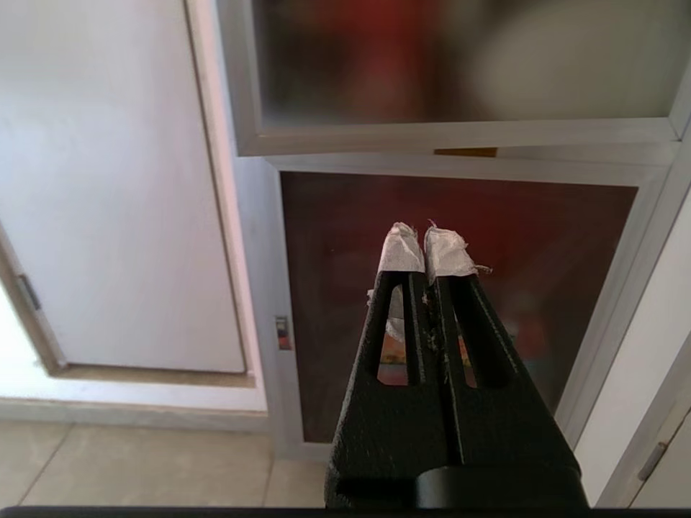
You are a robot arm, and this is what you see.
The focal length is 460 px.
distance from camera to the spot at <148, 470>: 126.9 centimeters
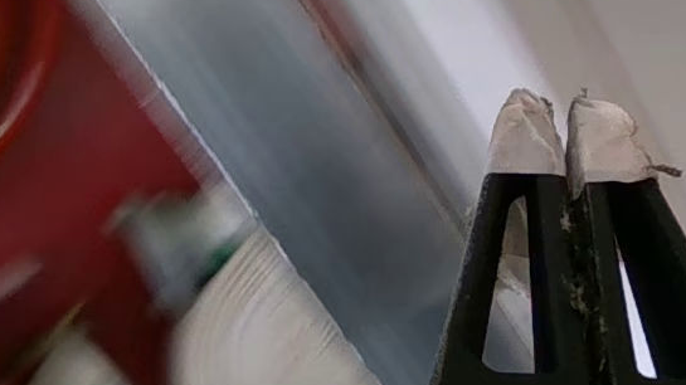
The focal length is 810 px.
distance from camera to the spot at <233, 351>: 67.6 centimeters
